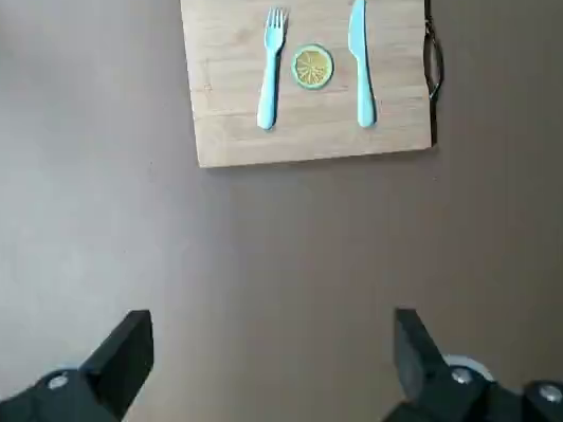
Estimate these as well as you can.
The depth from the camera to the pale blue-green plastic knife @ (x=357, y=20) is 56.5cm.
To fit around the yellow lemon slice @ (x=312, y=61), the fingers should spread 5.7cm.
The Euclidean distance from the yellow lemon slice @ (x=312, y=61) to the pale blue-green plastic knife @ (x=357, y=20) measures 8.3cm.
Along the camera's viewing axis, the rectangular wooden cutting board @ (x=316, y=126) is 58.0cm out.
